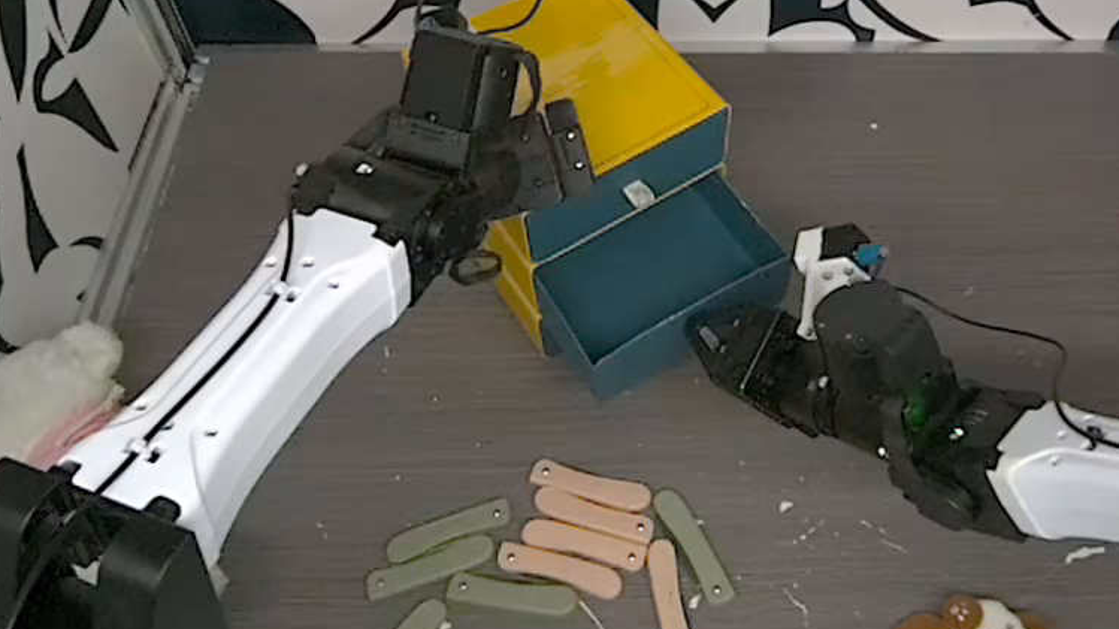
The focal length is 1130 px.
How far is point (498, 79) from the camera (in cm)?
66.1
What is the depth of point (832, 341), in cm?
67.5
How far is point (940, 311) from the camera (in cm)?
82.5
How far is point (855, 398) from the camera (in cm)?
69.7
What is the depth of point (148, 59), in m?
1.237
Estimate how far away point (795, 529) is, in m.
0.903
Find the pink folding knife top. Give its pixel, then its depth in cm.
(584, 480), 91.3 cm
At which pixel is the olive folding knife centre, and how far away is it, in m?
(502, 593), 0.864 m
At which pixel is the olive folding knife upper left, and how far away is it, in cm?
(417, 537), 88.5 cm
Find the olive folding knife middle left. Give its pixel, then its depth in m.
(472, 553), 0.877 m
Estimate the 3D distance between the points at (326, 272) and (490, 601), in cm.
42.5
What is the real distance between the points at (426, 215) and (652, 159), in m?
0.289
